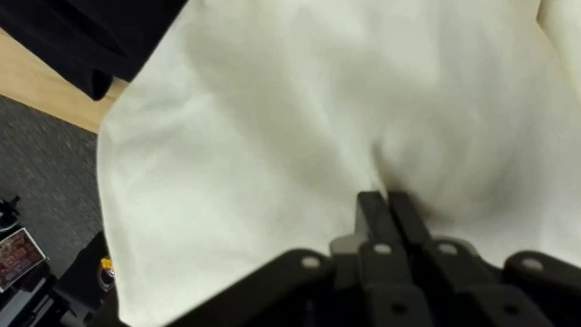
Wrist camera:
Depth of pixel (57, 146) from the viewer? 321.6 cm.
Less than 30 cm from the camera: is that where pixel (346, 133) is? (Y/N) Y.
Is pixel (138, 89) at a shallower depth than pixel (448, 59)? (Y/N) N.
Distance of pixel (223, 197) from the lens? 18.9 cm.
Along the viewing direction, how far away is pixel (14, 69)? 46.7 cm.
